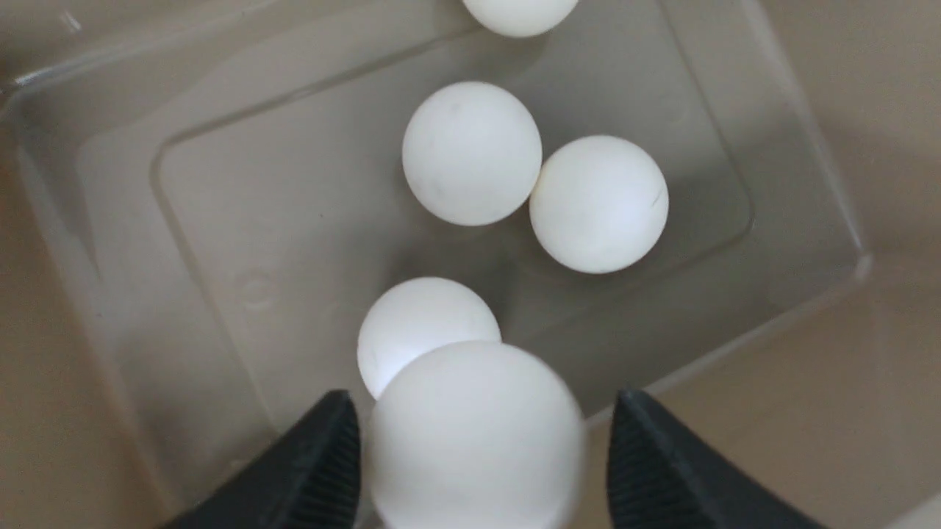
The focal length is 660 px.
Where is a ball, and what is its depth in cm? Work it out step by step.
Position in the image: (599, 203)
Opposite edges: (574, 269), (627, 141)
Apparent size = √((627 - 574)² + (269 - 141)²) = 139 px
Physical size ≈ 4.0 cm
Distance = focal length × physical size / apparent size = 660 × 4.0 / 139 = 19.0 cm
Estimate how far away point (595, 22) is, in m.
0.23
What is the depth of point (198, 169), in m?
0.20
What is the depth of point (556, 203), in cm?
18.8
